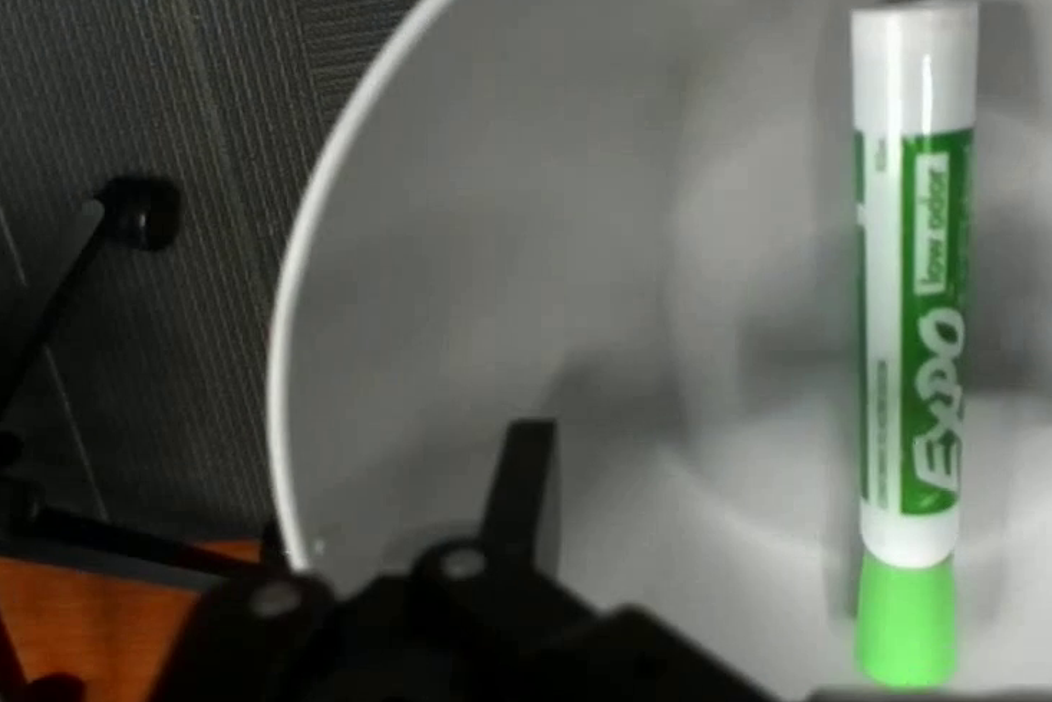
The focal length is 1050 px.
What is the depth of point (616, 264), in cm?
17.9
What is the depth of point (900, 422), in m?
0.17
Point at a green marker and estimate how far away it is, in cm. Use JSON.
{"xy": [916, 35], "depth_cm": 14.7}
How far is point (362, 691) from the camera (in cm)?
11.2
